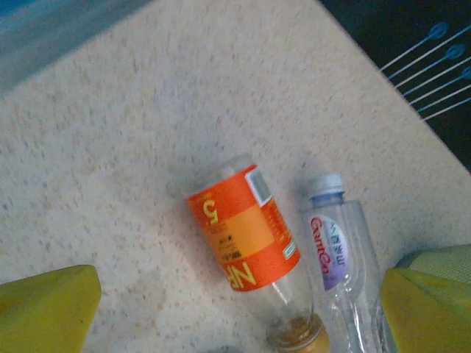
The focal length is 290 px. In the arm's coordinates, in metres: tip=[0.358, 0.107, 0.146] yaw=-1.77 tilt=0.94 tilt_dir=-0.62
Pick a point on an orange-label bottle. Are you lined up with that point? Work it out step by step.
Orange-label bottle: pixel (239, 218)
Spot straight below the gripper: (147, 281)
Offset right in the picture ≈ 0.040 m
Offset up in the picture ≈ 0.039 m
Picture right, in the arm's axes = (cos(yaw), sin(yaw)) = (cos(-1.77), sin(-1.77)) = (-0.198, -0.980)
Picture up, in the arm's axes = (-sin(yaw), cos(yaw)) = (0.980, -0.198)
Move = offset right × picture right + offset up × picture up = 0.040 × (-0.198, -0.980) + 0.039 × (0.980, -0.198) = (0.030, -0.047) m
Target = tip + move = (0.358, 0.107) + (0.030, -0.047) = (0.388, 0.060) m
Distance to move = √(0.030² + (-0.047)²) = 0.056 m
Lined up (within 0.02 m)? 0.056 ≥ 0.02, so no
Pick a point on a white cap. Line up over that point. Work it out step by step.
White cap: pixel (327, 184)
Spot straight below the gripper: (147, 281)
Offset right in the picture ≈ 0.140 m
Offset up in the picture ≈ 0.084 m
Picture right, in the arm's axes = (cos(yaw), sin(yaw)) = (cos(-1.77), sin(-1.77)) = (-0.198, -0.980)
Picture up, in the arm's axes = (-sin(yaw), cos(yaw)) = (0.980, -0.198)
Move = offset right × picture right + offset up × picture up = 0.140 × (-0.198, -0.980) + 0.084 × (0.980, -0.198) = (0.055, -0.154) m
Target = tip + move = (0.358, 0.107) + (0.055, -0.154) = (0.413, -0.047) m
Distance to move = √(0.055² + (-0.154)²) = 0.164 m
Lined up to begin with (within 0.02 m)? 0.164 ≥ 0.02, so no
